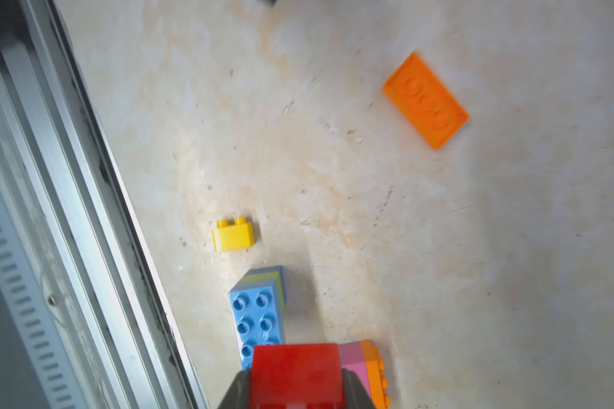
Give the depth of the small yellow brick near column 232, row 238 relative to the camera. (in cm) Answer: 21.6 cm
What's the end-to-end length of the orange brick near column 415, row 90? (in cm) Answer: 6.4 cm
